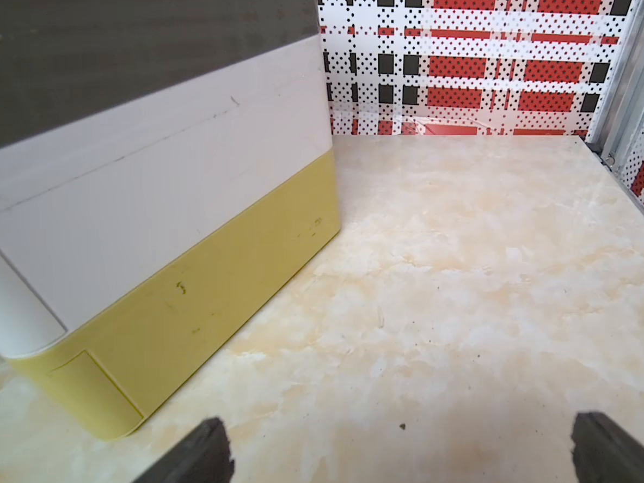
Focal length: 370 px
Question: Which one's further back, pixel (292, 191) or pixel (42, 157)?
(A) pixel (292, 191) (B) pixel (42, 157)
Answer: (A)

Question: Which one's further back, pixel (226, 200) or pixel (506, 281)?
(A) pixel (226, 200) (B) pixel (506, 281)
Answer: (B)

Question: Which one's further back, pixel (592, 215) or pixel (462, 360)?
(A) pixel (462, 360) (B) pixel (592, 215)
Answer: (B)

